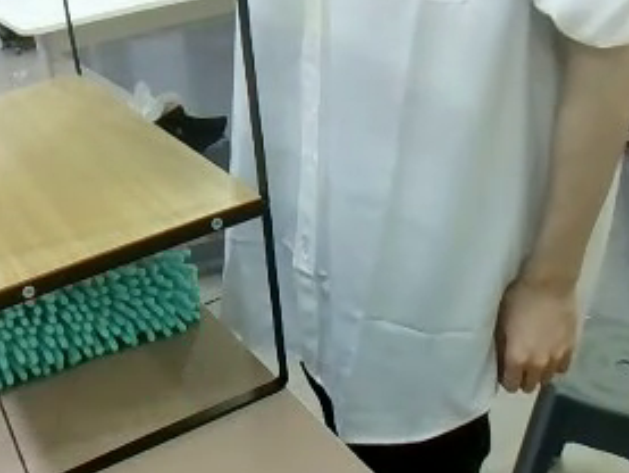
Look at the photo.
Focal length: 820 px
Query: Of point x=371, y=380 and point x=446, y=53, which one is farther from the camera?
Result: Of the two, point x=446, y=53 and point x=371, y=380, the farther is point x=371, y=380.
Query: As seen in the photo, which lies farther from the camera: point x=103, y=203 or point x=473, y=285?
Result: In terms of distance to the camera, between point x=103, y=203 and point x=473, y=285 the larger belongs to point x=473, y=285.
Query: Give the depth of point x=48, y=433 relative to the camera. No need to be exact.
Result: Point x=48, y=433 sits 23 in from the camera.
